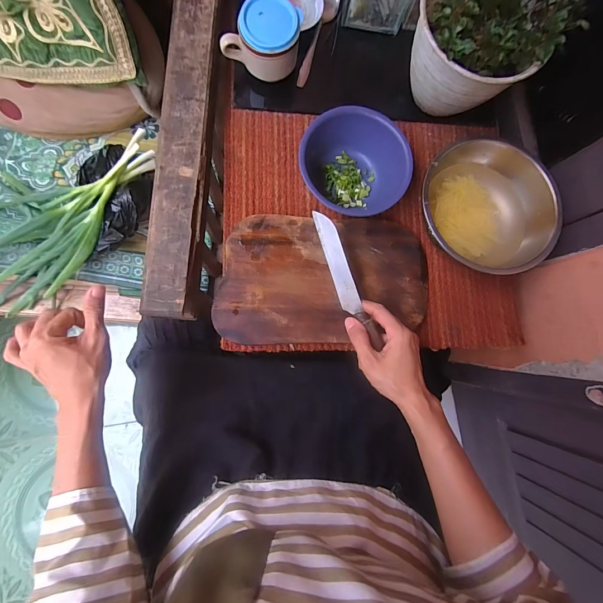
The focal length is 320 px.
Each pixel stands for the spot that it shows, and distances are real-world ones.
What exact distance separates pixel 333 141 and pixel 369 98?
169 millimetres

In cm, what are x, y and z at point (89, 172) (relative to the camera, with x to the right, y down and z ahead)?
(-39.9, -24.2, 60.2)

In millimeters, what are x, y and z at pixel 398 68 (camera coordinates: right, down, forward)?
(163, -389, 536)

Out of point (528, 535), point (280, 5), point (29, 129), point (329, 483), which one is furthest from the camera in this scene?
point (528, 535)

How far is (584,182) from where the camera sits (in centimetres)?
42.8

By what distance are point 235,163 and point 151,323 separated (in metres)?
0.300

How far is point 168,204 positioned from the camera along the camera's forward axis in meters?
0.426

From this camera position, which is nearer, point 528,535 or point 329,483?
point 329,483

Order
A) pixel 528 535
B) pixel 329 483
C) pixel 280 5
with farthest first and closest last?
pixel 528 535 → pixel 280 5 → pixel 329 483

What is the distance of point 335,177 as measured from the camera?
0.481 m

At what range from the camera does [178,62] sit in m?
0.451

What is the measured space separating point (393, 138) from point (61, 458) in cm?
54.5

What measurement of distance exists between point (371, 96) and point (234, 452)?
60.7cm

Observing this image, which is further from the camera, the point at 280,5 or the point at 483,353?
the point at 483,353

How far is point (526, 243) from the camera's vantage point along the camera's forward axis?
0.460 metres

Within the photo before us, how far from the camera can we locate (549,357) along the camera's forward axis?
0.515 metres

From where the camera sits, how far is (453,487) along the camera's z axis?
13.45 inches

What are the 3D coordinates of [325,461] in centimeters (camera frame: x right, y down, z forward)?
(3.0, 19.8, 39.7)

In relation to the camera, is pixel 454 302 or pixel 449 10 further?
pixel 454 302

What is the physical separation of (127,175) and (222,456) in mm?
531

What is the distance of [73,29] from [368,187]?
1.766 feet

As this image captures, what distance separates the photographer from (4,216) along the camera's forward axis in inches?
24.85

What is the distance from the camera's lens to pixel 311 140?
44.0 centimetres
